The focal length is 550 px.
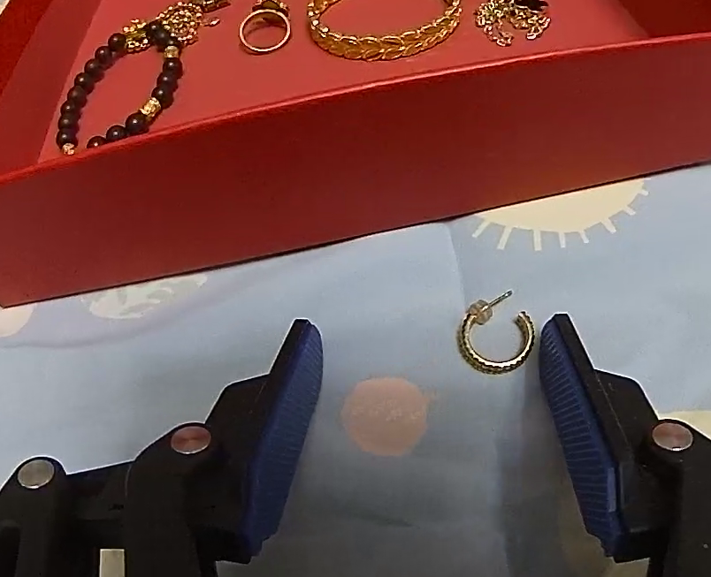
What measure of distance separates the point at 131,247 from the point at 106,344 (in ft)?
0.094

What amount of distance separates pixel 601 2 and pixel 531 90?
0.121m

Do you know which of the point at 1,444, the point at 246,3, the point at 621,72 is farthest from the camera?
the point at 246,3

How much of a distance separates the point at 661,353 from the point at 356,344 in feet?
0.242

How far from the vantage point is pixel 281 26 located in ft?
0.645

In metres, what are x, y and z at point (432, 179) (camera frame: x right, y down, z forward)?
(0.018, -0.026, 0.127)

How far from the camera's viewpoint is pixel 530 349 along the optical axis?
124 millimetres

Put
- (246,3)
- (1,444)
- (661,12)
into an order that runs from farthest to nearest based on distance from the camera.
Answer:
(246,3), (661,12), (1,444)

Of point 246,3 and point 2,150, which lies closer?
point 2,150

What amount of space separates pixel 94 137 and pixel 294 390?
12.4 centimetres

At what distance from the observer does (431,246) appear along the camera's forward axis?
14.1cm

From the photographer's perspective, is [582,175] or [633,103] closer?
[633,103]

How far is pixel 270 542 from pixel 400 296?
6.7cm

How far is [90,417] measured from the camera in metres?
0.129

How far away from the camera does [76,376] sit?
13.5cm

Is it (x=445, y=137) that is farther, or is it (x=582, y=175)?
(x=582, y=175)

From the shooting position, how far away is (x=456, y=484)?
0.367 ft

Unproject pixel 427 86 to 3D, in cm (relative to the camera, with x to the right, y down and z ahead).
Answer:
(1.4, -3.9, 10.0)

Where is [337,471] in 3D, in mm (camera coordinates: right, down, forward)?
(-5, 41, 117)

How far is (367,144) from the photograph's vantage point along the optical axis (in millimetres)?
112

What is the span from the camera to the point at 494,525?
0.347 feet

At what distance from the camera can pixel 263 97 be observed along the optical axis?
0.582 ft

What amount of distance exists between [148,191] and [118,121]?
88mm
